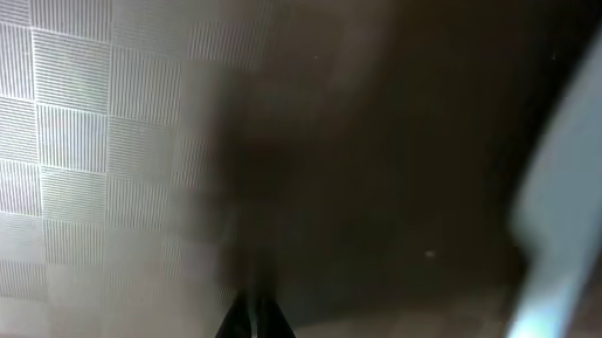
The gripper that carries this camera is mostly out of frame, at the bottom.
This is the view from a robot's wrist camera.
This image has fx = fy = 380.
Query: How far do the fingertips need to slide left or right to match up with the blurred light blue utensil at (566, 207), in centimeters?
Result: right 7.0
